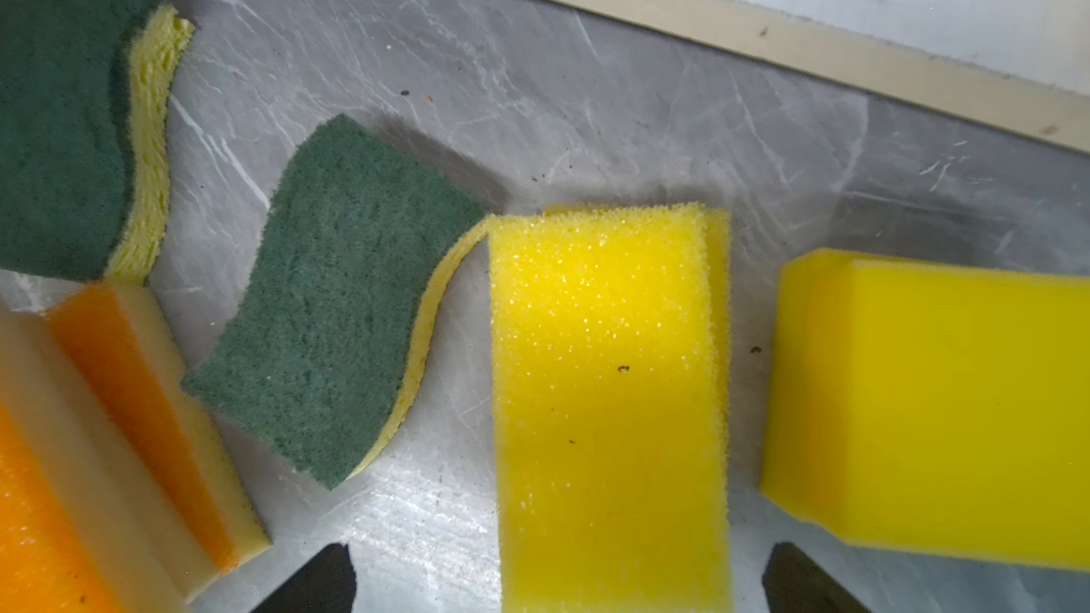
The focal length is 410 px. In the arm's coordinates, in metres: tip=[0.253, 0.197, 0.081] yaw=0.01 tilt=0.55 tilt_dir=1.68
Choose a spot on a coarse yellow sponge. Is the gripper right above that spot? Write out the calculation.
Coarse yellow sponge: pixel (611, 412)
Going straight down, the gripper lands at: (565, 521)
Error right in the picture ≈ 0.013 m
Error up in the picture ≈ 0.030 m
Picture right, in the arm's axes = (cos(yaw), sin(yaw)) = (cos(0.01), sin(0.01)) = (1.000, 0.010)
Picture up, in the arm's axes = (-sin(yaw), cos(yaw)) = (-0.010, 1.000)
Move = error right × picture right + error up × picture up = 0.013 × (1.000, 0.010) + 0.030 × (-0.010, 1.000) = (0.013, 0.030) m
Goal = tip + move = (0.253, 0.197) + (0.013, 0.030) = (0.266, 0.227) m
Distance to move = √(0.013² + 0.030²) = 0.033 m
Lined up (within 0.02 m)? 0.033 ≥ 0.02, so no
